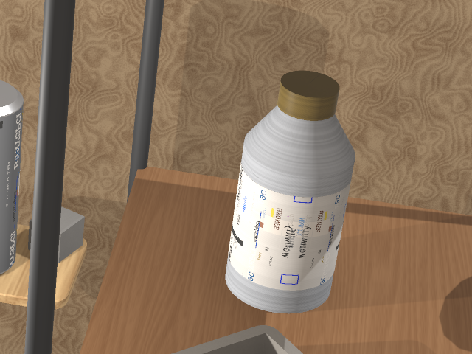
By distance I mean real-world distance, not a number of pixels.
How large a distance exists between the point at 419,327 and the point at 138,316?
150mm

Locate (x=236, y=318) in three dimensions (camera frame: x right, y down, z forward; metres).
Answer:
(0.000, 0.074, 0.745)

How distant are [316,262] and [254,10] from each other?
659 millimetres

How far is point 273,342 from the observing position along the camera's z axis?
709mm

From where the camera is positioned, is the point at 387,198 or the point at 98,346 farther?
the point at 387,198

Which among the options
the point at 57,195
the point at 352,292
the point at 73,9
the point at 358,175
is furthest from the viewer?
the point at 358,175

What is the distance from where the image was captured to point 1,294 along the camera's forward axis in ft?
3.211

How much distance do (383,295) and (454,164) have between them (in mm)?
716

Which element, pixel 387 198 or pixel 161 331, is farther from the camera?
pixel 387 198

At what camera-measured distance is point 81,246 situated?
1.040m

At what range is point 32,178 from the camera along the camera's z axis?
1.444m

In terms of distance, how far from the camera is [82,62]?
4.535 ft

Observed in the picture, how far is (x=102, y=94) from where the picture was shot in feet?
4.600

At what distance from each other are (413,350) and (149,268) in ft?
0.489

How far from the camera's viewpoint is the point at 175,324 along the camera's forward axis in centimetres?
73.5

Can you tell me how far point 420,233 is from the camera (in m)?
0.841

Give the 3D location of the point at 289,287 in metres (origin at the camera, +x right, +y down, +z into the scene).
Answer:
(0.028, 0.058, 0.746)
